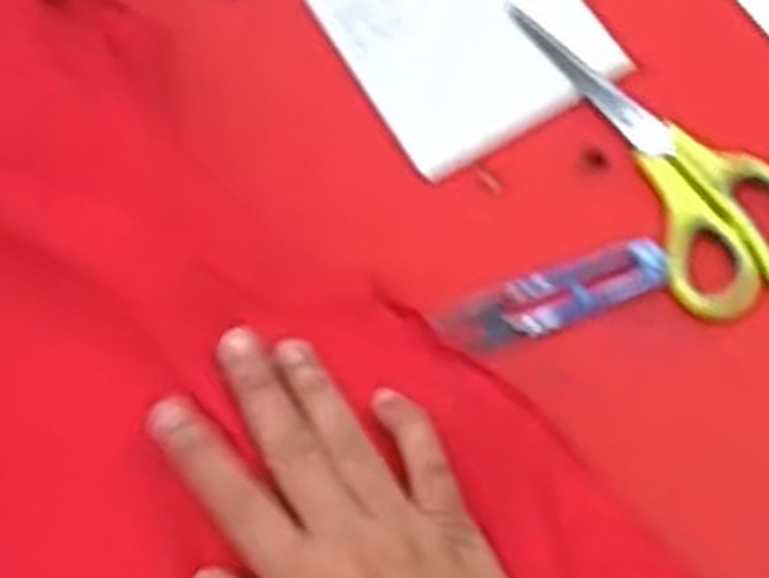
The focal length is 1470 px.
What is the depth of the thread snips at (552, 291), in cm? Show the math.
Edges: (445, 338), (666, 263)
Physical span ≈ 10.2 cm
Span in the image = √((666 − 445)² + (338 − 263)²) = 233 px
Depth = focal length × physical span ÷ span in the image = 1470 × 10.2 ÷ 233 = 64.4 cm
